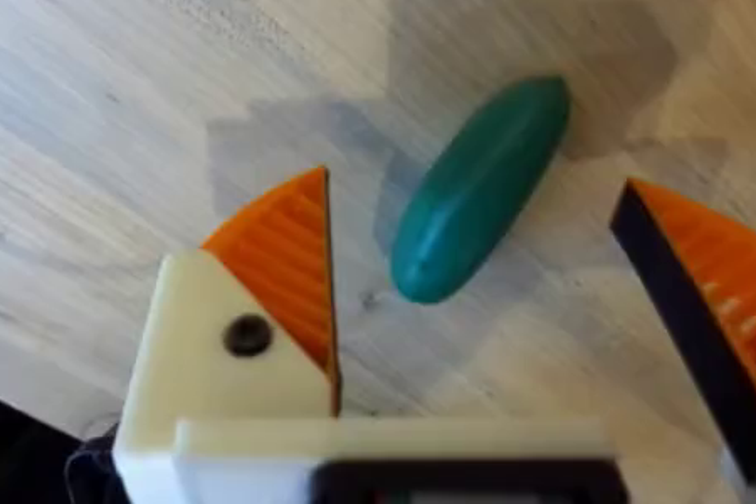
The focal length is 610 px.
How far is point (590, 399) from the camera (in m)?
0.267
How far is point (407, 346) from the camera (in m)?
0.253
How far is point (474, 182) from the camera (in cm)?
19.6
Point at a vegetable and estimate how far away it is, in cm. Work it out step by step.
Position in the image: (481, 189)
Edge pixels: (440, 155), (518, 213)
Apparent span = √((518 − 440)² + (213 − 155)²) = 97 px
True span ≈ 3.2 cm
Distance from the camera = focal length × true span / apparent span = 610 × 3.2 / 97 = 20.1 cm
